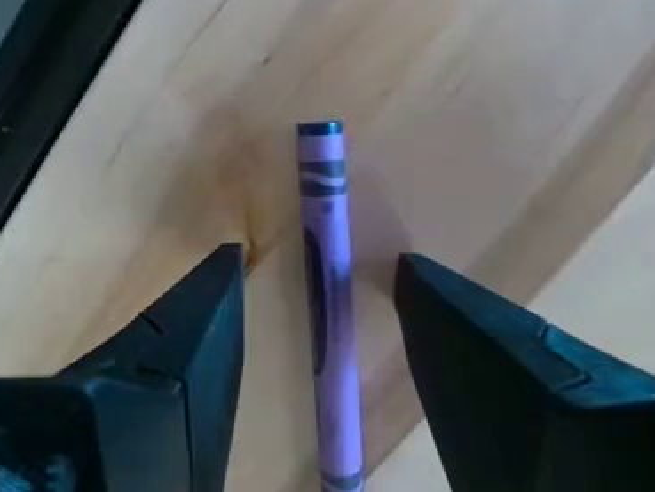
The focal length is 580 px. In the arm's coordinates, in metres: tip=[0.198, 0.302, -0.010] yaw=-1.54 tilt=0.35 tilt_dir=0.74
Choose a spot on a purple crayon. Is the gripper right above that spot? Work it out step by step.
Purple crayon: pixel (325, 281)
Spot straight below the gripper: (339, 272)
Gap right in the image ≈ -0.002 m
Gap up in the image ≈ -0.001 m
Image right, in the arm's axes = (cos(yaw), sin(yaw)) = (cos(-1.54), sin(-1.54)) = (0.031, -1.000)
Image up, in the arm's axes = (-sin(yaw), cos(yaw)) = (1.000, 0.031)
Move = gap right × image right + gap up × image up = -0.002 × (0.031, -1.000) + (-0.001) × (1.000, 0.031) = (-0.001, 0.002) m
Target = tip + move = (0.198, 0.302) + (-0.001, 0.002) = (0.197, 0.304) m
Length of the move = √((-0.001)² + 0.002²) = 0.002 m
Lined up (within 0.02 m)? 0.002 < 0.02, so yes
